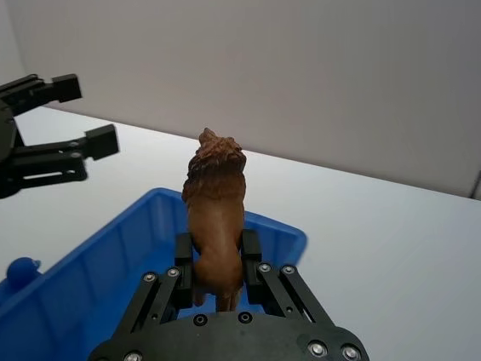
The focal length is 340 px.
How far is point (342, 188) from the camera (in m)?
0.496
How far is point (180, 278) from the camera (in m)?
0.145
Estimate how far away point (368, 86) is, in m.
0.478
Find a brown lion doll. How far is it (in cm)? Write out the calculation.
Position in the image: (214, 199)
Edge pixels: (188, 218), (243, 220)
Size in pixels = √((243 − 188)² + (220 − 218)²) = 55 px
Real size ≈ 2.8 cm
Depth = focal length × real size ÷ size in pixels = 340 × 2.8 ÷ 55 = 17.3 cm
